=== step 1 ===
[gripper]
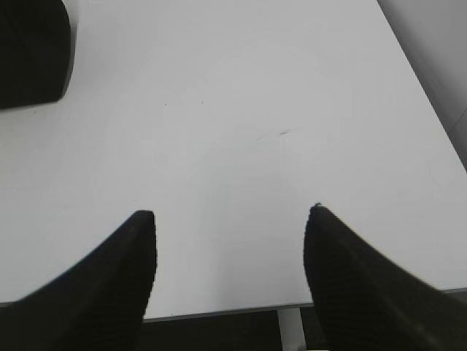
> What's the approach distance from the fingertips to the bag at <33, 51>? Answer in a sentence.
The forward offset of the bag at <33, 51> from the gripper's fingertips along the tool axis is 23.9 centimetres.
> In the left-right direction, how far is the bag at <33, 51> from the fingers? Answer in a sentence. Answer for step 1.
Measured left/right from the fingertips, the bag at <33, 51> sits 17.1 centimetres to the left.
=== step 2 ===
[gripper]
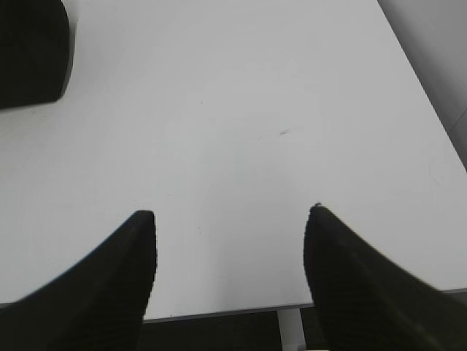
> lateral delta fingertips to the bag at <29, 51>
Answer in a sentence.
The lateral move that lines the hand up with the bag at <29, 51> is 17.2 centimetres to the left.
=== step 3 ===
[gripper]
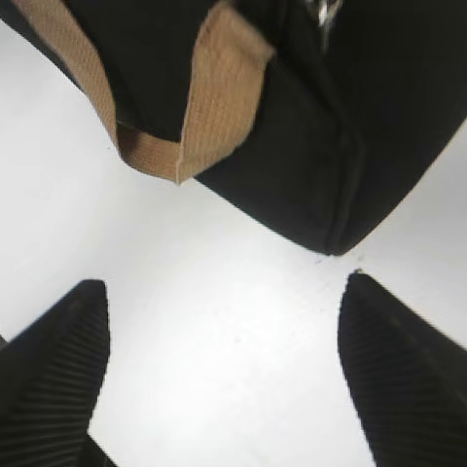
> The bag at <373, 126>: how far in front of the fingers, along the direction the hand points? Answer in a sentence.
The gripper's remaining advance to be level with the bag at <373, 126> is 17.1 centimetres.
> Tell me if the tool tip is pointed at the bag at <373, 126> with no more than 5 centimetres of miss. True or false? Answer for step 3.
false
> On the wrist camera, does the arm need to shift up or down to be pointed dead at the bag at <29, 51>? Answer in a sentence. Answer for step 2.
For the fingers to point right at the bag at <29, 51>, the wrist-cam view says move up.
